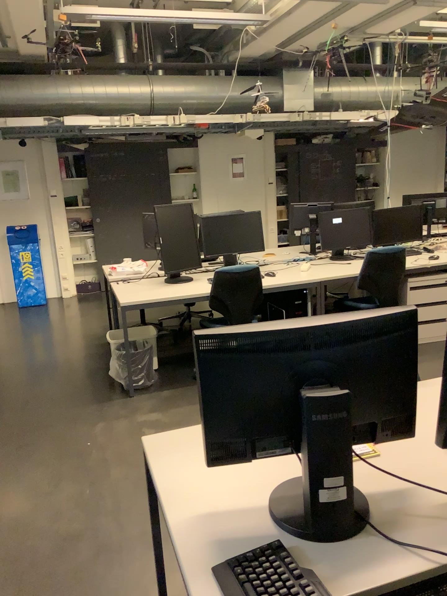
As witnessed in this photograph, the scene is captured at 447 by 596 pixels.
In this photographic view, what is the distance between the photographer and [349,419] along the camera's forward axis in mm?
1227

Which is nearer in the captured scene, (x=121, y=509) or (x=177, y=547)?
(x=177, y=547)

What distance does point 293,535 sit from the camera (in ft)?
3.76

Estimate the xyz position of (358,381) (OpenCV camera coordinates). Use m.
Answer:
(0.33, 0.22, 1.21)

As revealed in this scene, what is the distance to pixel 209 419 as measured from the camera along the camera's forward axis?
1192mm

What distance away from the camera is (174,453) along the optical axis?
59.3 inches

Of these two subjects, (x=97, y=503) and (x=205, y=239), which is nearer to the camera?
(x=97, y=503)

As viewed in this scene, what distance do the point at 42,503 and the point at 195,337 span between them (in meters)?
1.84

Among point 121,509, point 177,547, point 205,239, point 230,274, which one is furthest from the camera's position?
point 205,239

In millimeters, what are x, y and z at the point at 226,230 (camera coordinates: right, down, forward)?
(29, -538, 4363)

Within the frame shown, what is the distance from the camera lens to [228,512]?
1236 millimetres

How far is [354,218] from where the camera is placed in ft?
15.4

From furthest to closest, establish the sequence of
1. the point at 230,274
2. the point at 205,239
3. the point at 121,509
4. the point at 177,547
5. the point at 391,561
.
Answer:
the point at 205,239 → the point at 230,274 → the point at 121,509 → the point at 177,547 → the point at 391,561

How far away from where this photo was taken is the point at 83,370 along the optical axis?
4215 mm

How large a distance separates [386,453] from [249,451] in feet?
1.51

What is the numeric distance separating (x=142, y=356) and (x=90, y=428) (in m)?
0.68

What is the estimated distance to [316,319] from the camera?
1197mm

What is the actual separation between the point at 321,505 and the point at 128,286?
309 centimetres

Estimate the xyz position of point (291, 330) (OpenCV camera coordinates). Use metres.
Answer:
(0.16, 0.09, 1.17)

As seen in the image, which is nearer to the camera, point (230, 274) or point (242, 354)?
point (242, 354)

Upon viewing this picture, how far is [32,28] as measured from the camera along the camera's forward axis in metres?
3.89

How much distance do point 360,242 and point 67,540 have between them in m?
3.54

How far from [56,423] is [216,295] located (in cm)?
139
